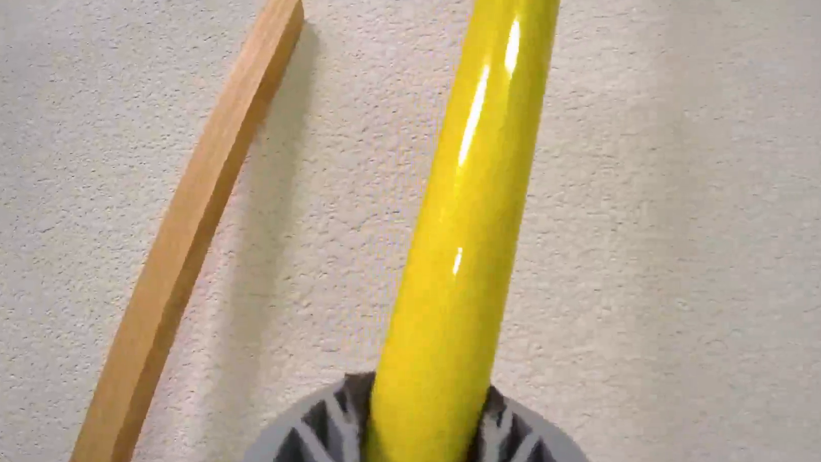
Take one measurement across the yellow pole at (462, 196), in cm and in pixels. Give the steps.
Physical size ≈ 2.3 cm
Edges: (426, 188), (522, 210)
Size in the image = √((522 - 426)² + (210 - 188)²) = 98 px
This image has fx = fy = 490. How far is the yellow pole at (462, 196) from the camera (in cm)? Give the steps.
Distance = focal length · physical size / size in the image = 490 · 2.3 / 98 = 11.5 cm
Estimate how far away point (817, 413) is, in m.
0.24
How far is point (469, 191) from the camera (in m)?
0.11
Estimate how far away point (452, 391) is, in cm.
10.6
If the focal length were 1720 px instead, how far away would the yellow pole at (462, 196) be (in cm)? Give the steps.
Distance = focal length · physical size / size in the image = 1720 · 2.3 / 98 = 40.4 cm
